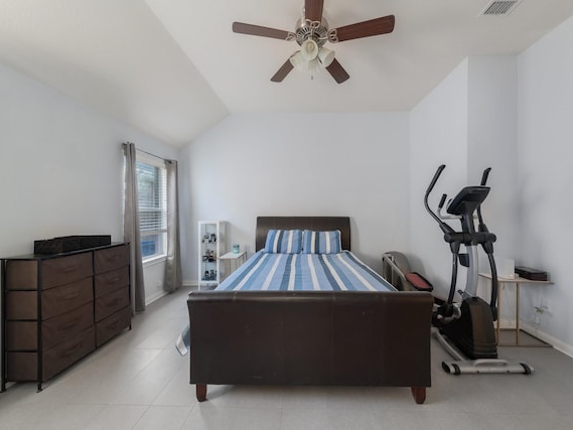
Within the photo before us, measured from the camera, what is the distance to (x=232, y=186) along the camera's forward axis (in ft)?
12.9

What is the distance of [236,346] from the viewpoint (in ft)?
5.13

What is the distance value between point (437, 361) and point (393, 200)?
2332 millimetres

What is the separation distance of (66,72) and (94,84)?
0.22 metres

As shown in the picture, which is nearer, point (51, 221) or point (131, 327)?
point (51, 221)

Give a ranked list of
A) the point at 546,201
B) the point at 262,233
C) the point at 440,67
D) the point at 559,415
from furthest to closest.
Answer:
the point at 262,233 > the point at 440,67 > the point at 546,201 > the point at 559,415

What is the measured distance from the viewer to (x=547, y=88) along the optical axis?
80.9 inches

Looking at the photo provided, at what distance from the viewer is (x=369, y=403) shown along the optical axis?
152 cm

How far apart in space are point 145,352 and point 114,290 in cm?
70

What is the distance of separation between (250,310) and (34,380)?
1691 millimetres

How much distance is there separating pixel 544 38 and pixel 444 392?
3265 mm

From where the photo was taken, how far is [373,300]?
4.78 feet

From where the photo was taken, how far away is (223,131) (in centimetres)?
392

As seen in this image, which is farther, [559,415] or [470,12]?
[470,12]

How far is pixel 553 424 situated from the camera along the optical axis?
1.28 meters

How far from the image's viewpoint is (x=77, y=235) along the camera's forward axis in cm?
246

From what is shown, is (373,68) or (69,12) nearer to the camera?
(69,12)

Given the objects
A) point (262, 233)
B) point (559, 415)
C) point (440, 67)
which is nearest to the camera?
point (559, 415)

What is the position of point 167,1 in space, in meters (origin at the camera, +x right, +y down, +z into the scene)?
(-0.91, -1.66, 1.88)

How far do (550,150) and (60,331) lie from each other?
4.50 metres

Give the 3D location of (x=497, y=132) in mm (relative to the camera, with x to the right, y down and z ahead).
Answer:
(2248, -872, 2314)

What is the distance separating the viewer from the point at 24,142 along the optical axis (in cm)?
203

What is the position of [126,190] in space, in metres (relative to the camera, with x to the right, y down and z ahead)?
(-1.92, -0.29, 2.96)
